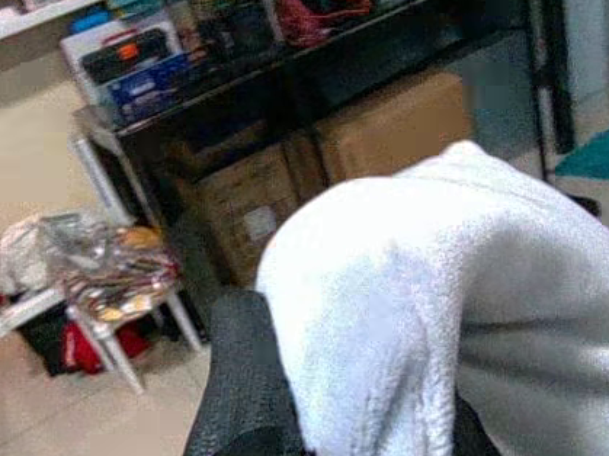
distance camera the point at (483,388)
Approximately 3.7 inches.
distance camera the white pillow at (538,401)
Approximately 3.8 inches.
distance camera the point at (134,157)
Approximately 52.7 inches.
